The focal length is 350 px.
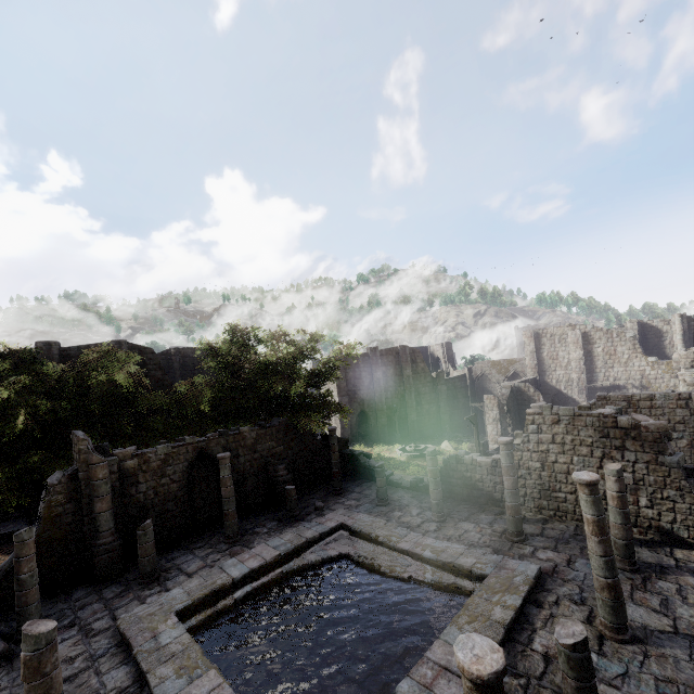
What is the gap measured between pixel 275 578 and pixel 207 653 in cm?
349

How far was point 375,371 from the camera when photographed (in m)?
44.9

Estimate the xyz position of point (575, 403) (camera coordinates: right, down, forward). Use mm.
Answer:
(27402, 6834, 41656)

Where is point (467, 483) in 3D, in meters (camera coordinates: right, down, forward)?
(6.21, 6.99, 17.83)

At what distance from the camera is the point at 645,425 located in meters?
12.8

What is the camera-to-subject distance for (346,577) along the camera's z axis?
13023 millimetres

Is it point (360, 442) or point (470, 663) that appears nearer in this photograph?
point (470, 663)

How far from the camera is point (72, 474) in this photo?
14.2 meters

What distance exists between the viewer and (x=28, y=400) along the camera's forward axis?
16.1 metres

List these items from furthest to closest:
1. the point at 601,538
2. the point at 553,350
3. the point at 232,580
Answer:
the point at 553,350 > the point at 232,580 > the point at 601,538

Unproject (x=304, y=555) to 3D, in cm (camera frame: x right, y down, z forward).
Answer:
(-182, 885, 1471)

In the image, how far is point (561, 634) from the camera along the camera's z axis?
6.64m

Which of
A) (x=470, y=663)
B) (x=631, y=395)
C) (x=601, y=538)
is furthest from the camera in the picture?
(x=631, y=395)

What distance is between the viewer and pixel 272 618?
36.5 feet

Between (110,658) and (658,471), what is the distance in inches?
746

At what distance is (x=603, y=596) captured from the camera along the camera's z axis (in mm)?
8867

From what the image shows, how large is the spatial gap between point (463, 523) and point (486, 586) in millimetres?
5155

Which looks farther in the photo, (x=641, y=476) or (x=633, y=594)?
(x=641, y=476)

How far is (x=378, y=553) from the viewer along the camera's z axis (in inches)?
567

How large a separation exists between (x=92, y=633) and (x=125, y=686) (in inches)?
126

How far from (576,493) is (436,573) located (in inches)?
273

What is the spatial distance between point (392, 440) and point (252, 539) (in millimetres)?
31036

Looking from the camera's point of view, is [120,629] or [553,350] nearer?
[120,629]
